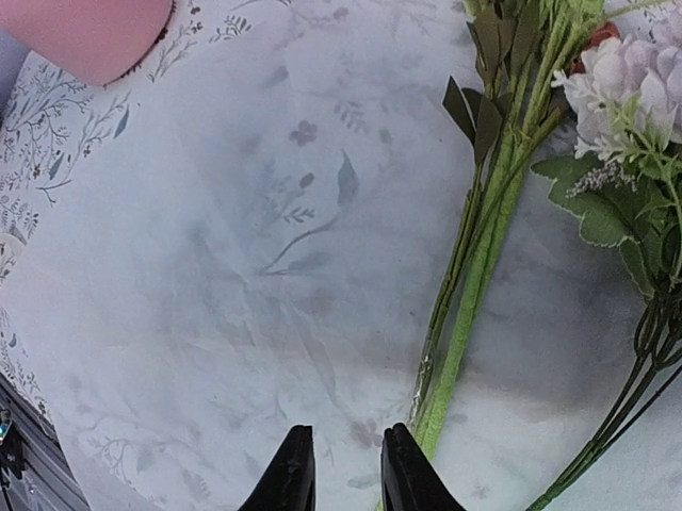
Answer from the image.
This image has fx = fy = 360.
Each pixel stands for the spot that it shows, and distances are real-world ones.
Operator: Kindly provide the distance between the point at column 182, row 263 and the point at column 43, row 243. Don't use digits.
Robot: Twenty centimetres.
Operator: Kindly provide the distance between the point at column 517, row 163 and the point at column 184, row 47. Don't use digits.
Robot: Twenty-six centimetres.
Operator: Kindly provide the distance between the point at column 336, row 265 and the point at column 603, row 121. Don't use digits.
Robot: Fourteen centimetres.
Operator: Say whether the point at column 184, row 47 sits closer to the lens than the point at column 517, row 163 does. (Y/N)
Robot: N.
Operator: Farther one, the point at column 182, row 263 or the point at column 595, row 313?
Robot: The point at column 182, row 263.
